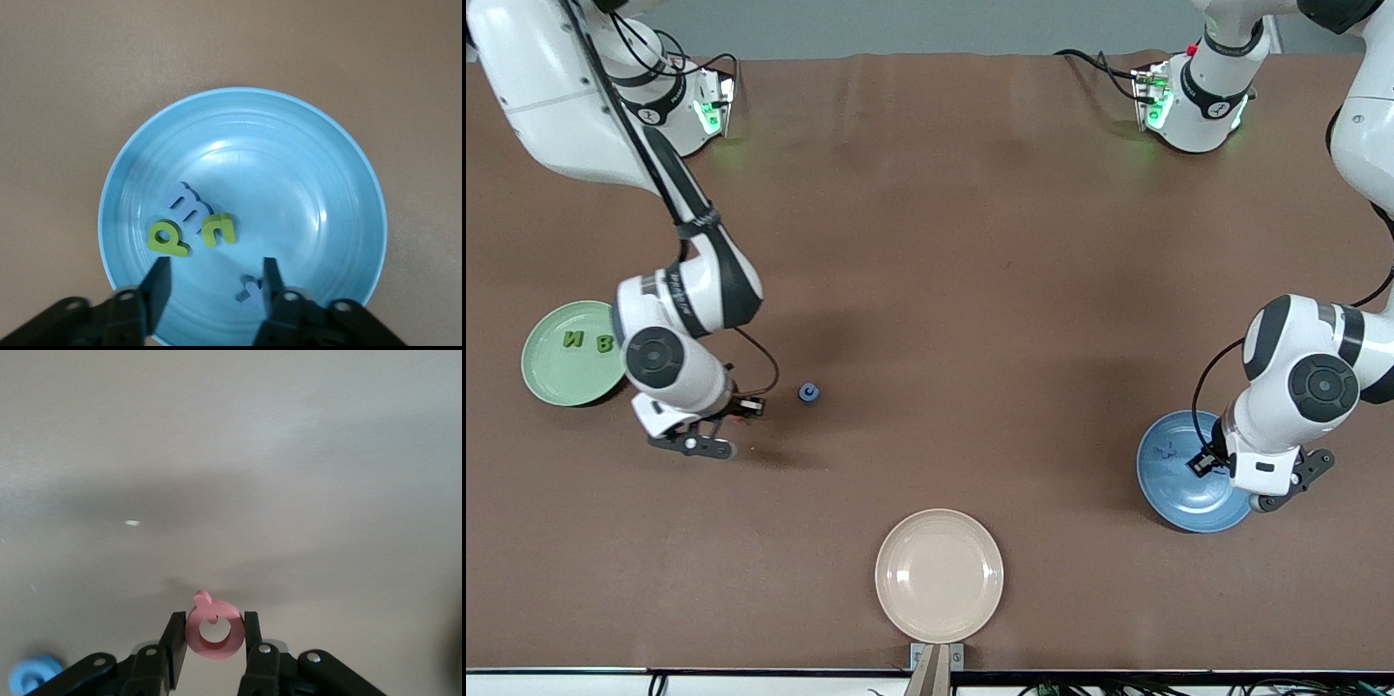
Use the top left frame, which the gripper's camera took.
Straight-line distance, the small blue letter at x=249, y=292 to the blue plate at x=303, y=180: 0.095 m.
Straight-line distance, point x=106, y=183 to point x=314, y=195: 0.150 m.
Straight-line distance, point x=329, y=85 to point x=355, y=318: 0.159 m.
Straight-line distance, point x=426, y=146 to point x=439, y=330: 0.145 m.
Ranking point x=355, y=318 and the blue plate at x=303, y=180 by depth, the farther comes out as the blue plate at x=303, y=180.
